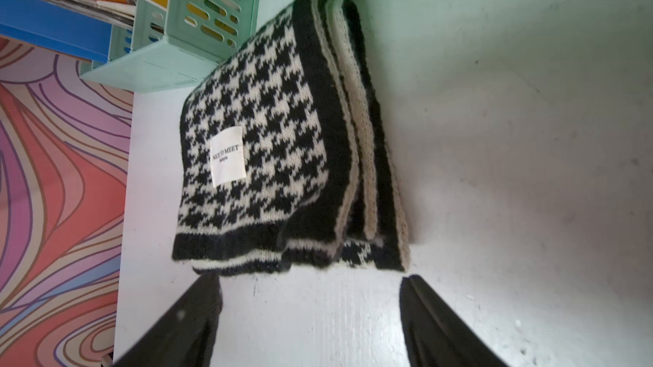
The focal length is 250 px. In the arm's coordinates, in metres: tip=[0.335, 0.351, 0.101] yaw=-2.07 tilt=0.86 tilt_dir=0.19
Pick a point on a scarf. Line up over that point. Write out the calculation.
Scarf: pixel (279, 143)
Spot straight below the gripper: (380, 256)
Error right in the image ≈ -0.067 m
Error up in the image ≈ 0.068 m
Image right, in the arm's axes = (cos(yaw), sin(yaw)) = (cos(-2.07), sin(-2.07)) = (-0.479, -0.878)
Image up, in the arm's axes = (-sin(yaw), cos(yaw)) = (0.878, -0.479)
Move = error right × image right + error up × image up = -0.067 × (-0.479, -0.878) + 0.068 × (0.878, -0.479) = (0.092, 0.026) m
Target = tip + move = (0.335, 0.351) + (0.092, 0.026) = (0.427, 0.377) m
Length of the move = √(0.092² + 0.026²) = 0.096 m
Lined up before the move (within 0.02 m)? 0.096 ≥ 0.02, so no
